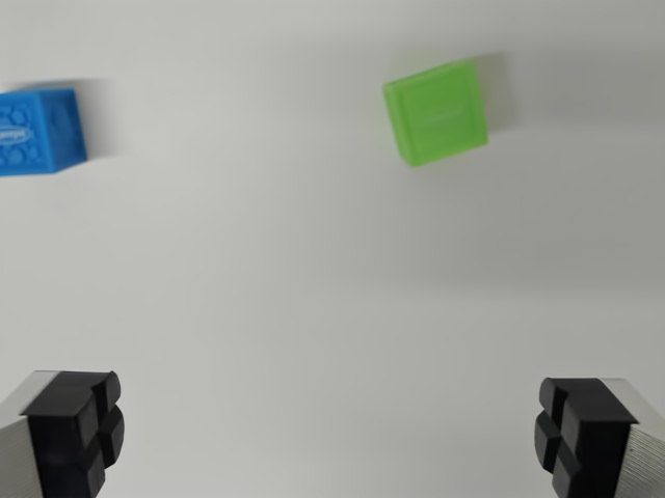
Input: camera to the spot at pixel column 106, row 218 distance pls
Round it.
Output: approx. 41 cm
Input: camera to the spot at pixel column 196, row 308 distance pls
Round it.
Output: approx. 43 cm
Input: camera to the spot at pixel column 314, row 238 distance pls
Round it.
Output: approx. 42 cm
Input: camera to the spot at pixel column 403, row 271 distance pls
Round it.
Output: approx. 43 cm
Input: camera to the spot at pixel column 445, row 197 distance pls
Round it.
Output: approx. 41 cm
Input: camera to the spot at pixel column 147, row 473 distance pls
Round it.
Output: approx. 48 cm
